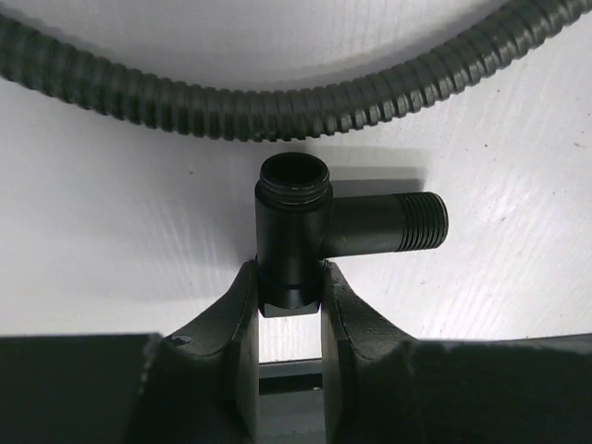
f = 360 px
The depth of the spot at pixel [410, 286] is 163 mm.
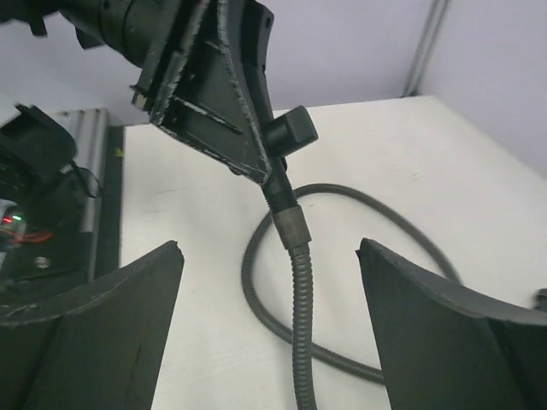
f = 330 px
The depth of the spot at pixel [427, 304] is 84 mm.
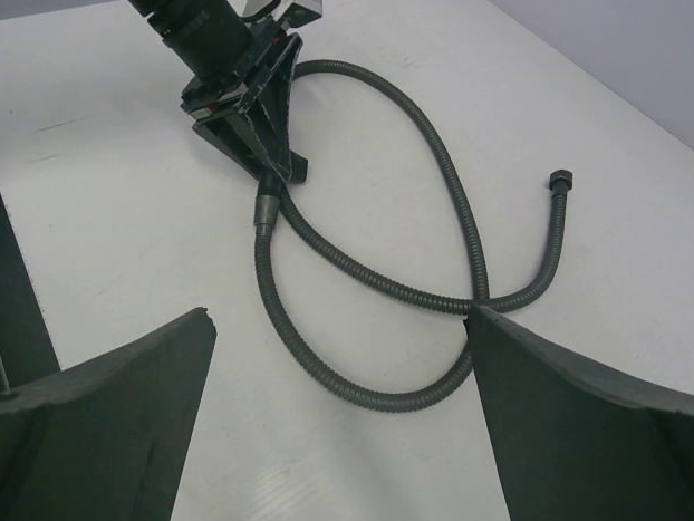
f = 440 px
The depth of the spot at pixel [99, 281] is 345 mm.
